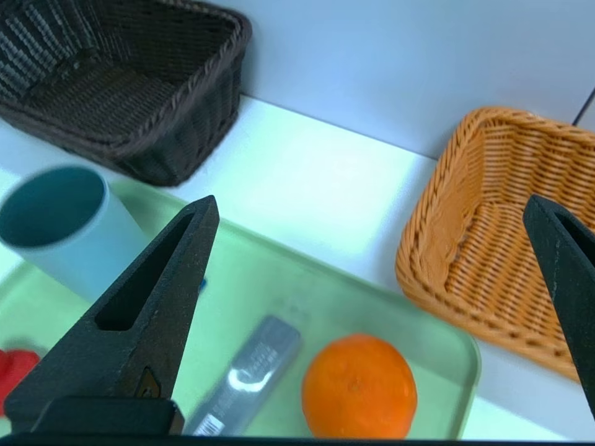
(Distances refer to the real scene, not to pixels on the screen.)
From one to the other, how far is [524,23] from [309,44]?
0.634 feet

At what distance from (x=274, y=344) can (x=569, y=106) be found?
0.297 metres

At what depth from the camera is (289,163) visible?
442mm

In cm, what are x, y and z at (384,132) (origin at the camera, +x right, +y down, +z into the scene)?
(9.5, -9.8, 43.1)

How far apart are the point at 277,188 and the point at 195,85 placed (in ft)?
0.408

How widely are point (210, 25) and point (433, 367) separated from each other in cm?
38.4

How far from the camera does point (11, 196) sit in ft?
0.954

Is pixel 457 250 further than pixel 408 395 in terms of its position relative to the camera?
Yes

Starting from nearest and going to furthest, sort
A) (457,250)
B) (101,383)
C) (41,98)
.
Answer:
(101,383)
(457,250)
(41,98)

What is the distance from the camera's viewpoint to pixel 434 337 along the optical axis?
309 millimetres

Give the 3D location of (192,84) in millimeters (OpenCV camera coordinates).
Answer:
(-90, -120, 360)

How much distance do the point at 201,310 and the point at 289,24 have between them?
10.83 inches

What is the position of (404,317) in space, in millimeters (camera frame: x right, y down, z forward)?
(88, 77, 321)

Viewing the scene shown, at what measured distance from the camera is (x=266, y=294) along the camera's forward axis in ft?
1.135

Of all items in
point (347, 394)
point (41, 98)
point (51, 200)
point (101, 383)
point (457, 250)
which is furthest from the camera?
point (41, 98)

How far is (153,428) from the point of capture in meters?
0.061

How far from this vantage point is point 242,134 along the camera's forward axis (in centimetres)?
47.5

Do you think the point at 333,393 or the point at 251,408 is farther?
the point at 251,408

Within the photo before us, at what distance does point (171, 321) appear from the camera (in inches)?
3.71

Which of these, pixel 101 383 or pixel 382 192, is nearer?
pixel 101 383

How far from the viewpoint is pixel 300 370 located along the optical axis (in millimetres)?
306

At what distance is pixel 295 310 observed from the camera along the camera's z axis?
335 millimetres

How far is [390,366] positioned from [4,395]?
0.262 m
